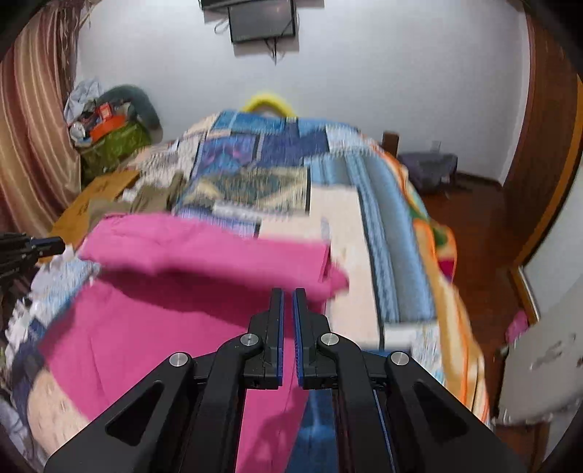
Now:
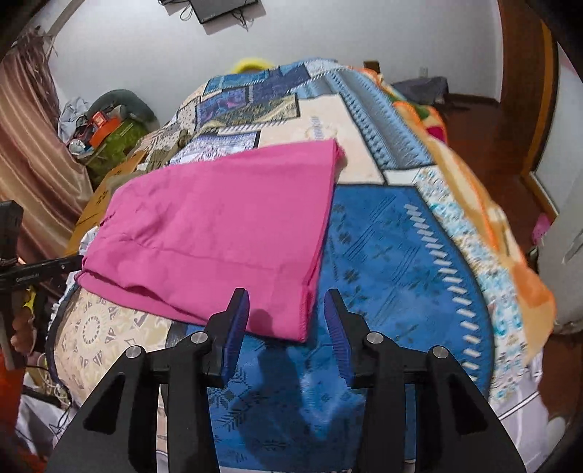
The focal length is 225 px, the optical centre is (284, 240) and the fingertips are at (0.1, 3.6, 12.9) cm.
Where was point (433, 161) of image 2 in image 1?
[435, 315]
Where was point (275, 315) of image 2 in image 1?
out of view
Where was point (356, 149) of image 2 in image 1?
[362, 288]
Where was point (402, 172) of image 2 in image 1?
[401, 329]
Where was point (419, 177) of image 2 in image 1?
[417, 335]
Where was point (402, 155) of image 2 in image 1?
[407, 304]
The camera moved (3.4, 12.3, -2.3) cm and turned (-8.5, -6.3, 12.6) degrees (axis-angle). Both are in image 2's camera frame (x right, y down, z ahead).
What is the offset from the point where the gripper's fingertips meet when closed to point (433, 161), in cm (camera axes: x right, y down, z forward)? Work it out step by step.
Match in image 1: (435, 315)
Lens distortion: too large to triangulate
Estimated depth ≈ 23.8 cm
Right of the camera ≈ 19.8 cm
Down from the camera ≈ -10.5 cm
Offset = (right, down, depth) − fingertips = (19.8, -10.5, 23.8) − (0.1, 3.6, 12.9) = (19.7, -14.1, 10.9) cm
Would closing now pinch that exact spot? no
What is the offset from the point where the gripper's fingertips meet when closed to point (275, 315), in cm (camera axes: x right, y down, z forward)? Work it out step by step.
Match in image 1: out of view, so can't triangulate
Estimated depth ≈ 14.0 cm
Right of the camera ≈ -0.6 cm
Down from the camera ≈ 4.9 cm
Offset = (right, down, depth) − fingertips = (-0.6, 4.9, 14.0) − (0.1, 3.6, 12.9) = (-0.7, 1.3, 1.1) cm
Would closing now pinch that exact spot? maybe
